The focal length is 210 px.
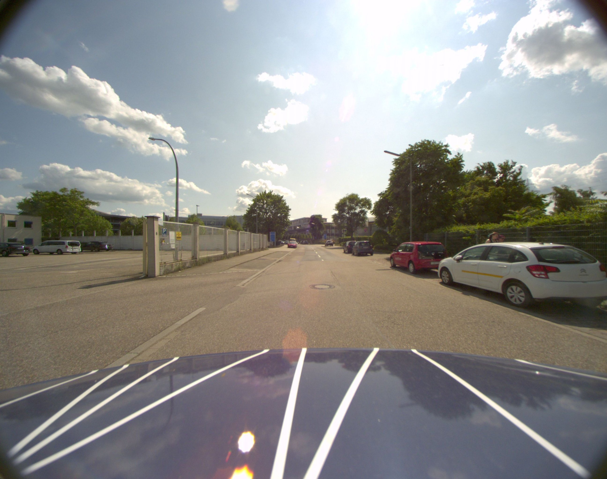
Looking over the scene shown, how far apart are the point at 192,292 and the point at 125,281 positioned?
13.6ft

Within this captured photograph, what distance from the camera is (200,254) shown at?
12.5 meters

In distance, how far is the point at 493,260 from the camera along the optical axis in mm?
5827

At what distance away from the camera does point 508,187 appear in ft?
69.2

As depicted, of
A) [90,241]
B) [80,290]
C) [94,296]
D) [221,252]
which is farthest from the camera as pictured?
[90,241]

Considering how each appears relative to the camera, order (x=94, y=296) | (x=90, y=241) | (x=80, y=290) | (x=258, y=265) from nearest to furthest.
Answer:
(x=94, y=296) < (x=80, y=290) < (x=258, y=265) < (x=90, y=241)

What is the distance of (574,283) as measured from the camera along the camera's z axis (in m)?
4.38

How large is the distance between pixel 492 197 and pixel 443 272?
16455 millimetres

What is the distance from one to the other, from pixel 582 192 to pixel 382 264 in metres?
59.6

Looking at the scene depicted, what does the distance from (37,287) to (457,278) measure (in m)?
14.8

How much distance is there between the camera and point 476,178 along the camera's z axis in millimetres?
24014

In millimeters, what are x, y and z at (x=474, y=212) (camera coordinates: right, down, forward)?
(15302, -2671, 19183)

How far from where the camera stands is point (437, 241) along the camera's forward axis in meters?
14.9

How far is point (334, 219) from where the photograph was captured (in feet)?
162

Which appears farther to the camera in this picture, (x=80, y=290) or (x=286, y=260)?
(x=286, y=260)

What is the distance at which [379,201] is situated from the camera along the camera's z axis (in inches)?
1189

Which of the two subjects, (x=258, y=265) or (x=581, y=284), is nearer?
(x=581, y=284)

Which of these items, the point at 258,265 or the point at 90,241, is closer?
the point at 258,265

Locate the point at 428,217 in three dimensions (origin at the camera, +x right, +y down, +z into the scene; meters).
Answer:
(11.46, -2.24, 19.67)

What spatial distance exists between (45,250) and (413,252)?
44.3 m

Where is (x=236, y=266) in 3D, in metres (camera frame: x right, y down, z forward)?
(-4.18, 1.51, 13.13)

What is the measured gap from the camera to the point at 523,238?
361 inches

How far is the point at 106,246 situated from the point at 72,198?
1500cm
